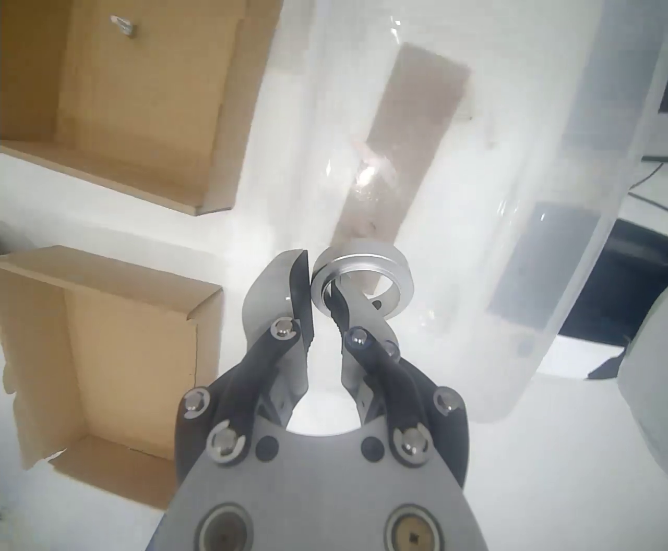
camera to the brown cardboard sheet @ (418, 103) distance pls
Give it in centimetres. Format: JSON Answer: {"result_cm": 20.7}
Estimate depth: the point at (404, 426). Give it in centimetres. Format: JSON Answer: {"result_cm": 6.3}
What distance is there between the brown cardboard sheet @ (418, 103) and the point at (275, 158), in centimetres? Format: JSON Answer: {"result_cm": 13.3}
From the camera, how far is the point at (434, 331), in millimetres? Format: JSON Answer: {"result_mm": 269}
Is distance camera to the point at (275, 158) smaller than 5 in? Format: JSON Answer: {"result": false}
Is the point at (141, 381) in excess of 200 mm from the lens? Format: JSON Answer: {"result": true}
